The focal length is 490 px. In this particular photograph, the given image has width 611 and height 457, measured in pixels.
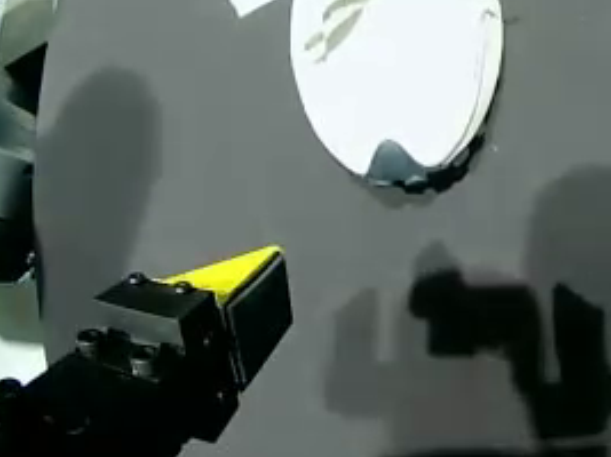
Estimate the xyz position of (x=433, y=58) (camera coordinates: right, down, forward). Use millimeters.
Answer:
(52, -70, 185)

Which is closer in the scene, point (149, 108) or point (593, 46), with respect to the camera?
point (593, 46)

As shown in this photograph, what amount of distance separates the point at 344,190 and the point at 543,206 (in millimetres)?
102

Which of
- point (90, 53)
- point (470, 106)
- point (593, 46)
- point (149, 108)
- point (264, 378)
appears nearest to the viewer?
point (470, 106)

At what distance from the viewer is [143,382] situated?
0.072m

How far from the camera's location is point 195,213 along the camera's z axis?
29.1 centimetres

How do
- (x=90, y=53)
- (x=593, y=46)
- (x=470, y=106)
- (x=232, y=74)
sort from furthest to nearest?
(x=90, y=53) > (x=232, y=74) > (x=593, y=46) > (x=470, y=106)

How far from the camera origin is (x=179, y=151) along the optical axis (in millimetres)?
302

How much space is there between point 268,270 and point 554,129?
0.175 m

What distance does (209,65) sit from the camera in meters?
0.302

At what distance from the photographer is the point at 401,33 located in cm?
19.0

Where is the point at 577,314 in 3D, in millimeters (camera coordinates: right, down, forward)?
(122, 47, 202)

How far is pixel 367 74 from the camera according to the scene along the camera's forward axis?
0.201 m

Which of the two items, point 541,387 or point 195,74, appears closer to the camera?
point 541,387

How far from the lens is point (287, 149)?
0.270 m

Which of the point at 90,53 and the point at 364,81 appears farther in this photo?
the point at 90,53

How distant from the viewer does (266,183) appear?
274mm

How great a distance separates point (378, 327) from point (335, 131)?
10.0cm

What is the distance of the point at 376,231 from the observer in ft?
0.805

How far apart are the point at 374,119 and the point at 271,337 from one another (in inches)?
4.65

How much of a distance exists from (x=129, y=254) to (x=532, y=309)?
0.795 ft

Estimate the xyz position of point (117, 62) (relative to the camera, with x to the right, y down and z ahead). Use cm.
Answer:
(-15.0, -11.2, 34.0)

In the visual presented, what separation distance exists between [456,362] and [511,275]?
0.051m
